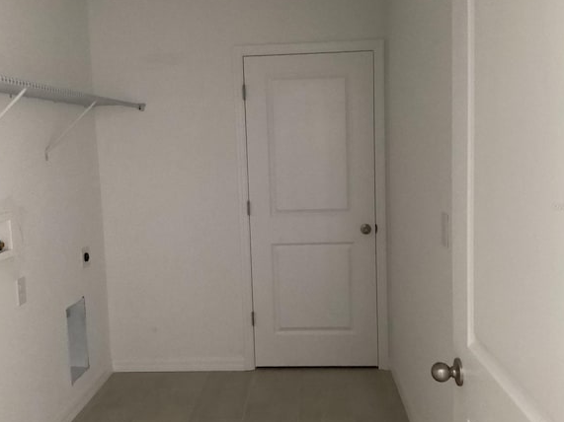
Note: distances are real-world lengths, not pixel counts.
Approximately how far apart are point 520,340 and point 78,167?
9.46ft

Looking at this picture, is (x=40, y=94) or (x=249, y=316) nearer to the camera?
(x=40, y=94)

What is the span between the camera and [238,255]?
11.7ft

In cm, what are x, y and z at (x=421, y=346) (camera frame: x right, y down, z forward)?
(65, 64, 252)

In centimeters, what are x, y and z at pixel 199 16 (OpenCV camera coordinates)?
(-53, -125, 341)

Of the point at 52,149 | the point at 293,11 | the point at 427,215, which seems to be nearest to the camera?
the point at 427,215

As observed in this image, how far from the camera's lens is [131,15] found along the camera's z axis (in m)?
3.42

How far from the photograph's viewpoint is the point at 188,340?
12.0 ft

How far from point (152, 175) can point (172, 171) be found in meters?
0.14

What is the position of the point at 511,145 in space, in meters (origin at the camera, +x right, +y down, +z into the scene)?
(0.38, -0.11, 0.88)

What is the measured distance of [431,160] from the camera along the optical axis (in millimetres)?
2227

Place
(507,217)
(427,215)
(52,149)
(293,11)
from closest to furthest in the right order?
(507,217), (427,215), (52,149), (293,11)

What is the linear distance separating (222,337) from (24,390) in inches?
54.7

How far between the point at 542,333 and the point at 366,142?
2.71m

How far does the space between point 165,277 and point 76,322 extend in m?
0.63

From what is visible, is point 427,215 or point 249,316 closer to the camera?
point 427,215

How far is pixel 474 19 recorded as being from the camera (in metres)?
1.04

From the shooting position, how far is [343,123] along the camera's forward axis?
3.43 meters

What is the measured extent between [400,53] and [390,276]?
4.54 ft

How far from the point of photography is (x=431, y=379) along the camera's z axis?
2.33m

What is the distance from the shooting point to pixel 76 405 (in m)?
3.08

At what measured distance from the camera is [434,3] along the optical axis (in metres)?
2.10

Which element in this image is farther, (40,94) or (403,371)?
(403,371)
